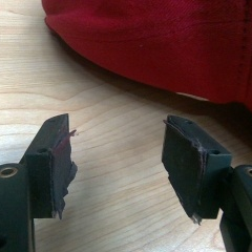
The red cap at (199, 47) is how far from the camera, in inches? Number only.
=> 4.8
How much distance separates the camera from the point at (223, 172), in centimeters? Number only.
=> 7.7
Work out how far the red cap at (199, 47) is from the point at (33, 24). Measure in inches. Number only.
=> 5.8
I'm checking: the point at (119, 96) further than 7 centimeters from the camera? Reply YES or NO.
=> YES
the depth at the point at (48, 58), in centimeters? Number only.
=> 17.4
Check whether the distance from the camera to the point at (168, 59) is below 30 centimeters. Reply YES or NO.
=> YES
